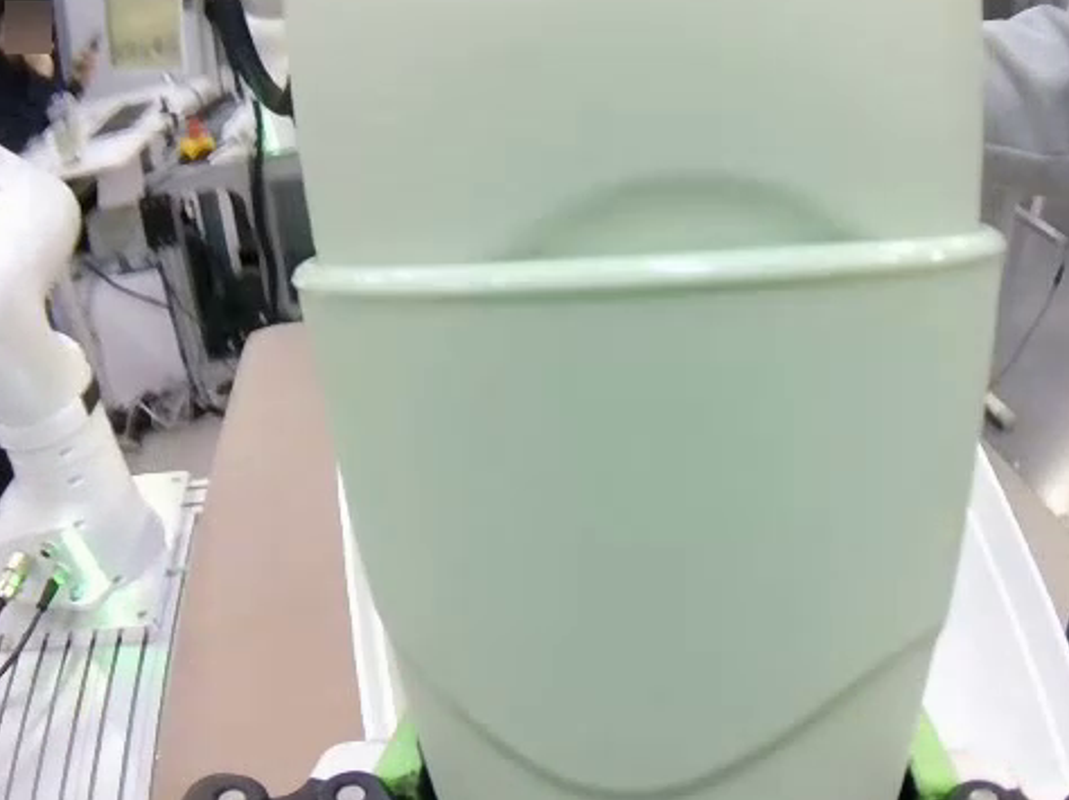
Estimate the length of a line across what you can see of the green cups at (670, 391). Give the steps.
Physical size ≈ 5.8 cm
Edges: (329, 411), (984, 373)
Size in pixels = √((984 - 329)² + (411 - 373)²) = 656 px
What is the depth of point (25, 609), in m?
0.633
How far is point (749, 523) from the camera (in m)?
0.060
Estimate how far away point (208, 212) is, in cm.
241.0
